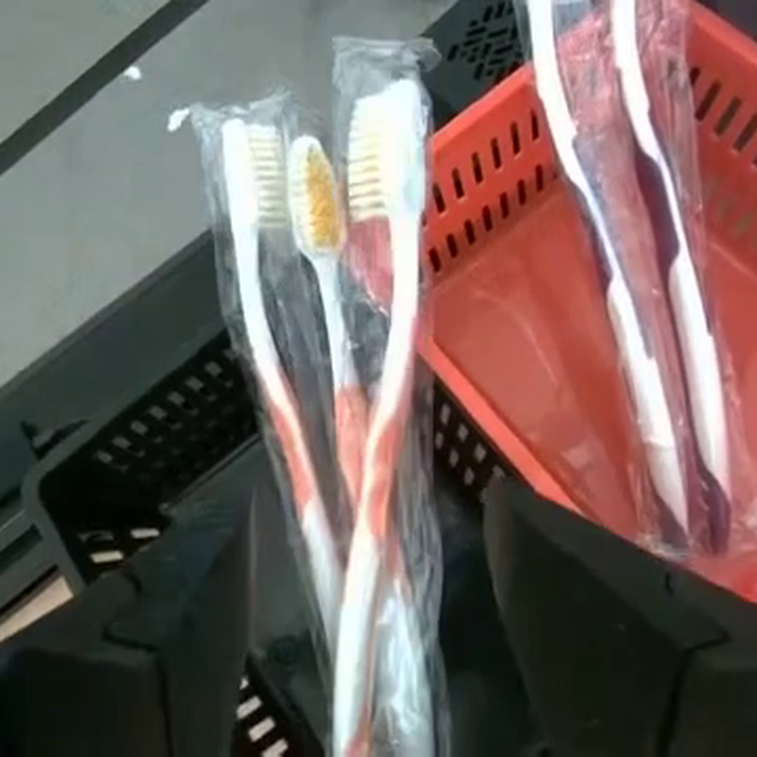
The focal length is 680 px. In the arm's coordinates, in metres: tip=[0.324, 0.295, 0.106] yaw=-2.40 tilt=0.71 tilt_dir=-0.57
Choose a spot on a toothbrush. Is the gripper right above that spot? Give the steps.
Toothbrush: pixel (650, 154)
Going straight down, the gripper lands at: (398, 538)
Error right in the picture ≈ 0.064 m
Error up in the picture ≈ 0.083 m
Picture right, in the arm's axes = (cos(yaw), sin(yaw)) = (cos(-2.40), sin(-2.40)) = (-0.737, -0.675)
Picture up, in the arm's axes = (-sin(yaw), cos(yaw)) = (0.675, -0.737)
Move = error right × picture right + error up × picture up = 0.064 × (-0.737, -0.675) + 0.083 × (0.675, -0.737) = (0.009, -0.104) m
Goal = tip + move = (0.324, 0.295) + (0.009, -0.104) = (0.333, 0.191) m
Distance to move = √(0.009² + (-0.104)²) = 0.104 m
Lined up (within 0.02 m)? 0.104 ≥ 0.02, so no
